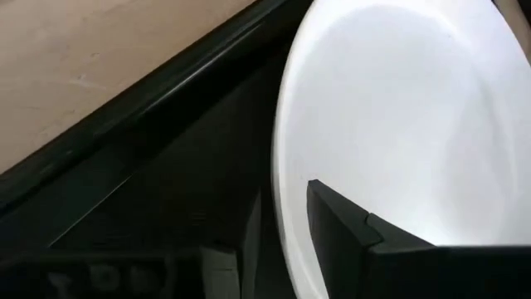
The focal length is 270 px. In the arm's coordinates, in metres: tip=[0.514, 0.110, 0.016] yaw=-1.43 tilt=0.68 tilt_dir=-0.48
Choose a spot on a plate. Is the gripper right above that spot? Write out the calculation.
Plate: at (398, 108)
Going straight down, the gripper lands at: (286, 193)
Offset right in the picture ≈ 0.086 m
Offset up in the picture ≈ 0.053 m
Picture right, in the arm's axes = (cos(yaw), sin(yaw)) = (cos(-1.43), sin(-1.43)) = (0.140, -0.990)
Picture up, in the arm's axes = (-sin(yaw), cos(yaw)) = (0.990, 0.140)
Move = offset right * picture right + offset up * picture up = 0.086 * (0.140, -0.990) + 0.053 * (0.990, 0.140) = (0.065, -0.078) m
Goal = tip + move = (0.514, 0.110) + (0.065, -0.078) = (0.579, 0.032) m
Distance to move = sqrt(0.065^2 + (-0.078)^2) = 0.102 m
Lined up (within 0.02 m)? 0.102 >= 0.02, so no
